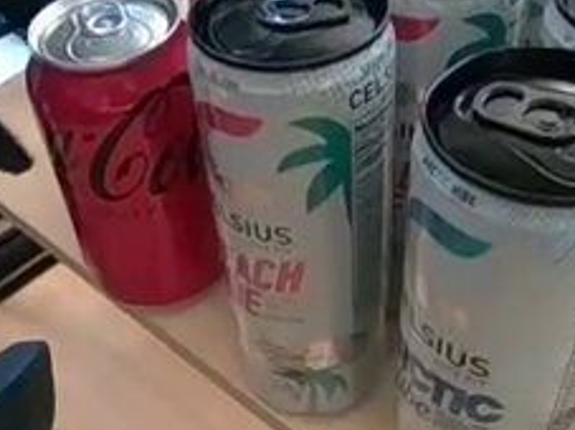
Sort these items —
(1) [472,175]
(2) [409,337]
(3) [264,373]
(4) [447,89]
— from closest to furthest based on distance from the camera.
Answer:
(1) [472,175] < (4) [447,89] < (2) [409,337] < (3) [264,373]

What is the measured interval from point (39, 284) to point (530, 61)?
44.4 cm

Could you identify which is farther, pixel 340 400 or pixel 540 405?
pixel 340 400

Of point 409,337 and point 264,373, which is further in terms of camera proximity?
point 264,373

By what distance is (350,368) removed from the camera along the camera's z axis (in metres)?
0.288

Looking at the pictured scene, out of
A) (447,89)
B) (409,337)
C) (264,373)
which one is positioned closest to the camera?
(447,89)

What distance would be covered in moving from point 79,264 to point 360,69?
210mm

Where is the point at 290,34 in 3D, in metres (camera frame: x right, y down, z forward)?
(0.001, -0.047, 0.217)

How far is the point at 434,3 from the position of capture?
23.7cm

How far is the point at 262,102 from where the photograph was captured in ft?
0.686

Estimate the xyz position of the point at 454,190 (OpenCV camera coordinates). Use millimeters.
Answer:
(35, -5, 173)

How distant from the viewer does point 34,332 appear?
535 mm

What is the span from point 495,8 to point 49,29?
0.153 m

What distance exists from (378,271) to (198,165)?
0.289ft

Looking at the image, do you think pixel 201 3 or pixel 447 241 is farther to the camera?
pixel 201 3

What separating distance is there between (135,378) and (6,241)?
0.506 ft

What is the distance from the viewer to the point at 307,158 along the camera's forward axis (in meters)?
0.219

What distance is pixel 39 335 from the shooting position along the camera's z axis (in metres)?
0.533

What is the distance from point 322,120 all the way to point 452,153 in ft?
0.149

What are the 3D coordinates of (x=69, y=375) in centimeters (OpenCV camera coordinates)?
(-13.6, 10.0, 50.7)

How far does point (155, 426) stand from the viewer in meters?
0.478

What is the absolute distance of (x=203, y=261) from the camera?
34.2 centimetres

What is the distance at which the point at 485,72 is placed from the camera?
0.198 metres
